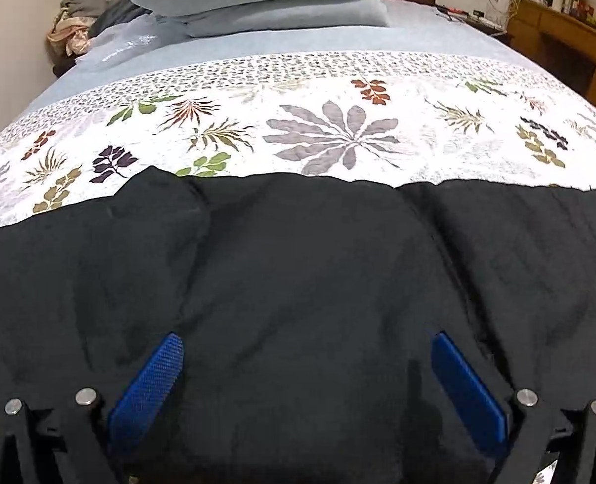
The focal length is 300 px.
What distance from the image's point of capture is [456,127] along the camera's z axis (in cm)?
33.0

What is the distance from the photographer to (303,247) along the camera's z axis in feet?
0.59

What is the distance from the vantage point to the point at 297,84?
0.45 metres

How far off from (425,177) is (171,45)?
33.58 inches

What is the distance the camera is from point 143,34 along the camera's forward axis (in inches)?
27.17

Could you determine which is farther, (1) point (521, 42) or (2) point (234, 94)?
(1) point (521, 42)

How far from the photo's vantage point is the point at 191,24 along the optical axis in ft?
2.33

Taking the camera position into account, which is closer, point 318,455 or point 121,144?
point 318,455

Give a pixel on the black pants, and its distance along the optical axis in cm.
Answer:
[305,302], 15.9 cm

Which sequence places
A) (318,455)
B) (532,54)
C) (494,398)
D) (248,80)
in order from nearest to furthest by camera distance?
1. (494,398)
2. (318,455)
3. (248,80)
4. (532,54)

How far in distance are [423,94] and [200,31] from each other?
0.71 m

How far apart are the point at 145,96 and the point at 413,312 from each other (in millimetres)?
551

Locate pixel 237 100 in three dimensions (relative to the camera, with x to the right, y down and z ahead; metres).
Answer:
(-0.091, -0.214, 0.416)

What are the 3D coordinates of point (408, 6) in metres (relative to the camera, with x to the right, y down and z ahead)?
(0.536, -1.184, 1.102)

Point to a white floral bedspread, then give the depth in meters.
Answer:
[330,124], 0.350 meters

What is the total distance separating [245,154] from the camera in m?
0.31

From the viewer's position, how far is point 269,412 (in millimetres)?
122

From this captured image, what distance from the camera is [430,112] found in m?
0.36
